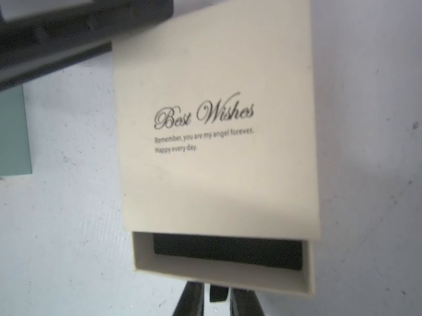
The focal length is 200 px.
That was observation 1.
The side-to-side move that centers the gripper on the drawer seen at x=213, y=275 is 3 mm right.
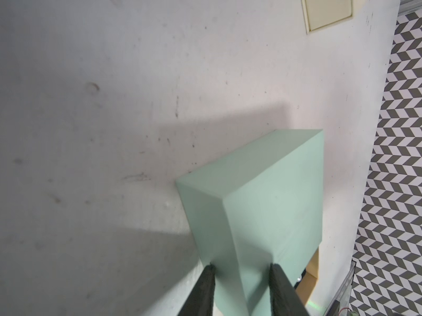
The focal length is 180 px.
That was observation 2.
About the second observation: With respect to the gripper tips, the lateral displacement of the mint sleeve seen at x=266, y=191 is 18 mm right.
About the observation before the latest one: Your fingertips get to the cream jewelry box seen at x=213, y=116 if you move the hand 2 mm right, 68 mm up and 11 mm forward.
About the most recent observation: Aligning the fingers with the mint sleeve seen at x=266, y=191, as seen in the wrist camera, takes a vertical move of 40 mm up.
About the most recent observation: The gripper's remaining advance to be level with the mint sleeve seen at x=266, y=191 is 7 mm.
